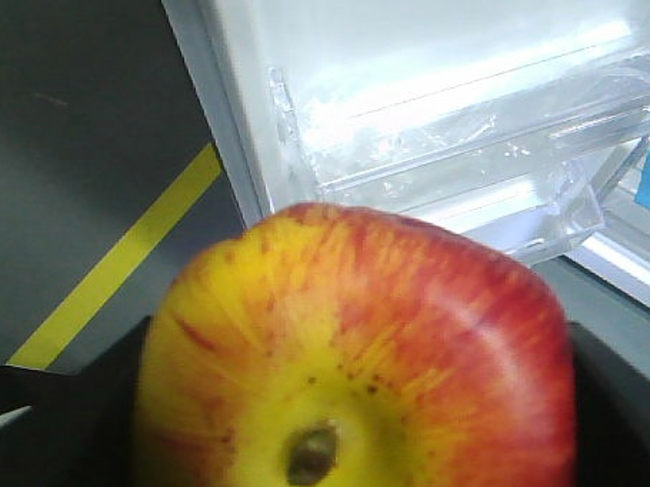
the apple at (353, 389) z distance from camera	0.09 m
